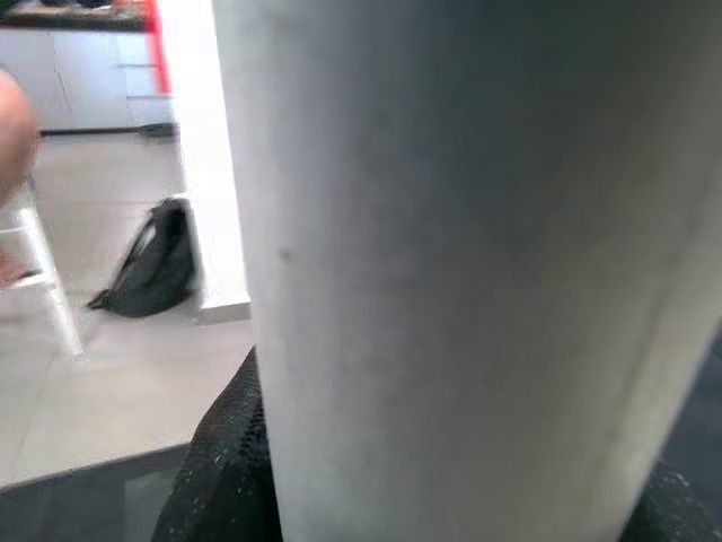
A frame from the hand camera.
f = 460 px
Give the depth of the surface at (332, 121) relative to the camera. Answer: 44 millimetres
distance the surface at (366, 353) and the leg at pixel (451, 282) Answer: 13 millimetres
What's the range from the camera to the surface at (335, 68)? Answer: 42 millimetres
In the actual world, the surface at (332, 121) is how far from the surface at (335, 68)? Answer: 5 millimetres
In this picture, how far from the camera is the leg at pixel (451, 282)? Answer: 48 millimetres
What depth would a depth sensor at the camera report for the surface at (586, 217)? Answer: 44 millimetres
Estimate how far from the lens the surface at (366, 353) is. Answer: 53 millimetres
